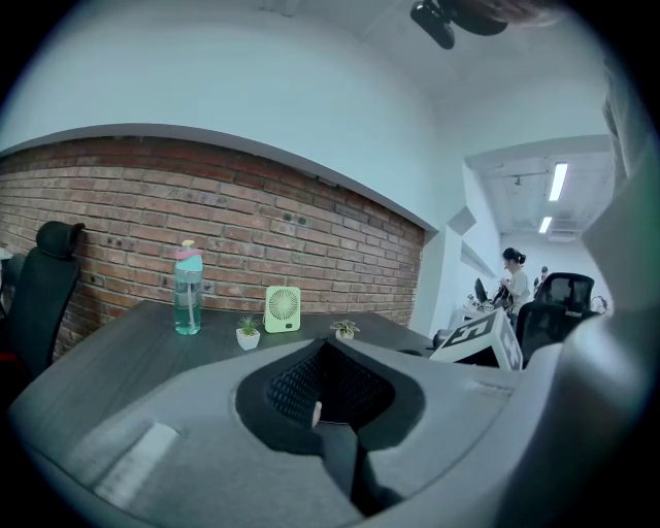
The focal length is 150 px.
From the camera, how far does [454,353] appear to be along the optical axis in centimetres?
10.1

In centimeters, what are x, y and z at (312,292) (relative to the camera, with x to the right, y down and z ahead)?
(-8.3, 15.2, 78.0)

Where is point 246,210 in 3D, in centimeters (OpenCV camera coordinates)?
(-35.1, -22.1, 60.3)

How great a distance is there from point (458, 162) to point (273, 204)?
58.59 inches

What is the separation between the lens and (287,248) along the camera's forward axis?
0.700m

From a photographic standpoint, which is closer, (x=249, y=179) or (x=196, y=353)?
(x=196, y=353)

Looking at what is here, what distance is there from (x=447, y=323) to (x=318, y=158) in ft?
5.412

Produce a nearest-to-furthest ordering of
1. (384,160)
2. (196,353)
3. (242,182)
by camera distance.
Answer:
(196,353), (242,182), (384,160)

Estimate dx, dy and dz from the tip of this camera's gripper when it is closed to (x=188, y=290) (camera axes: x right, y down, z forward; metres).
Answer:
(-0.411, 0.026, 0.243)

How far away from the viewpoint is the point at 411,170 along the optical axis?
2.929 ft

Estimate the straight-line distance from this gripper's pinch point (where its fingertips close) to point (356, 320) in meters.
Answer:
0.734

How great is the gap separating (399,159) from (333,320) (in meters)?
1.034

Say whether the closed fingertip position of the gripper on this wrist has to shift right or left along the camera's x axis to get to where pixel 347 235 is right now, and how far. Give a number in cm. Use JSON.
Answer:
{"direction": "right", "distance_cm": 9.1}

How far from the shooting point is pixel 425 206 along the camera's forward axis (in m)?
0.976

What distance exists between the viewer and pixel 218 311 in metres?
0.554

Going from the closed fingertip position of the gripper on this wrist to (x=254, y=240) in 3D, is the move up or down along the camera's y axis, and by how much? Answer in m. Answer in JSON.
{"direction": "up", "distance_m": 0.147}

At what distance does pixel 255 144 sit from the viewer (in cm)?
48.7

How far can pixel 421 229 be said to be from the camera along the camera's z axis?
1.197 metres

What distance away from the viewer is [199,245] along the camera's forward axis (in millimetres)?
524

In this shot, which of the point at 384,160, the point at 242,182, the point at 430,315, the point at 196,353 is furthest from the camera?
the point at 430,315

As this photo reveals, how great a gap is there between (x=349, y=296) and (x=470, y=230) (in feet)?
6.302

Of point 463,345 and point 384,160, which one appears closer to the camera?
point 463,345

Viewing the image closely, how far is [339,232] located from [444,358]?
0.765m

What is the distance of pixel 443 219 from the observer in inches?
41.96

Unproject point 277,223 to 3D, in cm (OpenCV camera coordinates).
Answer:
(-23.1, -17.7, 67.0)

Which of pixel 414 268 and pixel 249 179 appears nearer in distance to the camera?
pixel 249 179

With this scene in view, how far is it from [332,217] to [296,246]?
25.1 centimetres
